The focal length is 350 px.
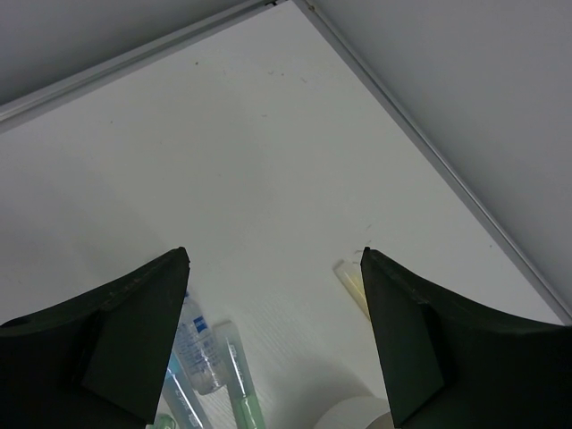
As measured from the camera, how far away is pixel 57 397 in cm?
6.7

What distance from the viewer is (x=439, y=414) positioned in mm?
79

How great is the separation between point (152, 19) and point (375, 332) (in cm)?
55.2

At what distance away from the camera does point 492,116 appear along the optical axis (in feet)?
1.729

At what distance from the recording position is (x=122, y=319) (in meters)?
0.093

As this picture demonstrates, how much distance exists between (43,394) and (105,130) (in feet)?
1.236

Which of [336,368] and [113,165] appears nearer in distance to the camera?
[113,165]

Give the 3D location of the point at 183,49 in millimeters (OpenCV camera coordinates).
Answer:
(-138, -215, 452)

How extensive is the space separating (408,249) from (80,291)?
0.405 meters

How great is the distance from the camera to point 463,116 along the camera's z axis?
0.557 metres

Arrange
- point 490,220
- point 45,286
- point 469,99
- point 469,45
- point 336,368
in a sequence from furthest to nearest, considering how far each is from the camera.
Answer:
point 490,220 > point 469,99 > point 469,45 > point 336,368 > point 45,286

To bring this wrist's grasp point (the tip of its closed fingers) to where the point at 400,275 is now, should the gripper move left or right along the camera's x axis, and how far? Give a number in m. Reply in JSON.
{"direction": "right", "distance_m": 0.041}

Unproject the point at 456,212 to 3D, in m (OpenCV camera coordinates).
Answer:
(0.267, -0.004, 0.558)

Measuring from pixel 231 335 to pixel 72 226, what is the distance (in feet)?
0.632

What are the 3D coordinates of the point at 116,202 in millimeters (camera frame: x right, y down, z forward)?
(-181, -13, 364)

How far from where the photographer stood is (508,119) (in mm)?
515

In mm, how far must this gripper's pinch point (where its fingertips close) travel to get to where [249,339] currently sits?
256

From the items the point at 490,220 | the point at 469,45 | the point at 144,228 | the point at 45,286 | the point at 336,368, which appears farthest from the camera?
the point at 490,220

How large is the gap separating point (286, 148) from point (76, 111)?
246 millimetres

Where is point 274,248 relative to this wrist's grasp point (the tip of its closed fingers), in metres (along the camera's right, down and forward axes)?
(-0.011, 0.021, 0.269)

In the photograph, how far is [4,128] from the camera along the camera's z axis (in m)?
0.349

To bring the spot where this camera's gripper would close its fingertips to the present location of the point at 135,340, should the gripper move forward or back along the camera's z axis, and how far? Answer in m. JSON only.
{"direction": "back", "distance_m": 0.049}

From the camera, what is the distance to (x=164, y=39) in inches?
18.19

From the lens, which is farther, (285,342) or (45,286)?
(285,342)

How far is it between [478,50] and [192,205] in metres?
0.443

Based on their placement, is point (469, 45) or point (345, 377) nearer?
point (345, 377)

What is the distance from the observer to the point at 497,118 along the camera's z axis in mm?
524
